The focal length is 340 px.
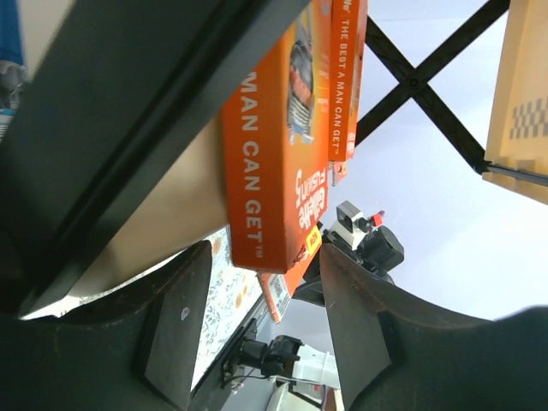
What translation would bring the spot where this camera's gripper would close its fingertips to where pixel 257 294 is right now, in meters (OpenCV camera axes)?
(-0.026, 0.216, 0.771)

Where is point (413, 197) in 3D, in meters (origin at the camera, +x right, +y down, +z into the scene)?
(0.382, -0.030, 0.876)

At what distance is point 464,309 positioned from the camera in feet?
2.97

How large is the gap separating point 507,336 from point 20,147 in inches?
3.12

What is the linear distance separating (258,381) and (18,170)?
1.08 m

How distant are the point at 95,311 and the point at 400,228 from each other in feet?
3.04

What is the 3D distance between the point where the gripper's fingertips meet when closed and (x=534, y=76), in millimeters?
375

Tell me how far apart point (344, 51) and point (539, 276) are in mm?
845

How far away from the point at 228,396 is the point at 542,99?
812 millimetres

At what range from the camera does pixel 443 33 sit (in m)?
0.76

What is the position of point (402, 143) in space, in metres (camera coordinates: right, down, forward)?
(0.345, -0.166, 0.852)

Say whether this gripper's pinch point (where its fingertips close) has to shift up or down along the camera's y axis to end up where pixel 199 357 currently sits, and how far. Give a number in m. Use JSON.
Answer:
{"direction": "down", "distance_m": 0.262}

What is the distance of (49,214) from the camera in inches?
2.39

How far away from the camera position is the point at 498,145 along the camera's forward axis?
0.41 meters

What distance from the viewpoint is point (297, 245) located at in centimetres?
16.4

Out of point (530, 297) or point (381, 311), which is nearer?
point (381, 311)

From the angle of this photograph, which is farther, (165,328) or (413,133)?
(413,133)

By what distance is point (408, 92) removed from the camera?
467 millimetres

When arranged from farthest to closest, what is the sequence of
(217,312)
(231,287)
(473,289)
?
1. (473,289)
2. (231,287)
3. (217,312)

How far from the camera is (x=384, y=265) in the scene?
601mm

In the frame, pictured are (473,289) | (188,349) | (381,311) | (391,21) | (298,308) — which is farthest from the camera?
(298,308)

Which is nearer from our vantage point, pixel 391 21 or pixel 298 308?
pixel 391 21

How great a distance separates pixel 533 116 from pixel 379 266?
0.34 m

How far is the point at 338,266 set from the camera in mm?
111

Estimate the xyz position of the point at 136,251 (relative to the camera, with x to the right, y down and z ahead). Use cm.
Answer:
(-3.8, 1.2, 9.6)

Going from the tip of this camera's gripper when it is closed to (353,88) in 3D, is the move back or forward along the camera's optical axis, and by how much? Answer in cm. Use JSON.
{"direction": "forward", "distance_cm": 19.1}

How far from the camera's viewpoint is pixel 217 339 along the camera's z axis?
70.4 cm
